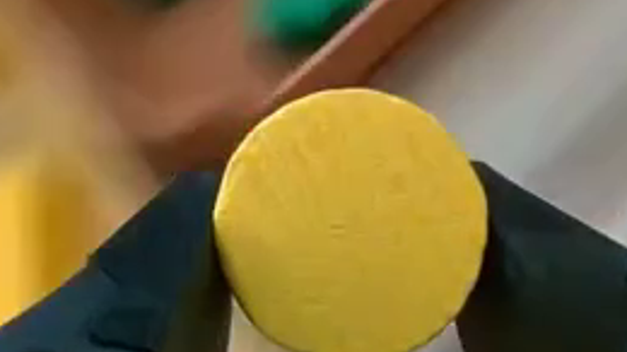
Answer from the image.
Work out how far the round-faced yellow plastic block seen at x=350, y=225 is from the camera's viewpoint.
8.3cm

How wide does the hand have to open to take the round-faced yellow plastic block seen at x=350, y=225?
2.9cm

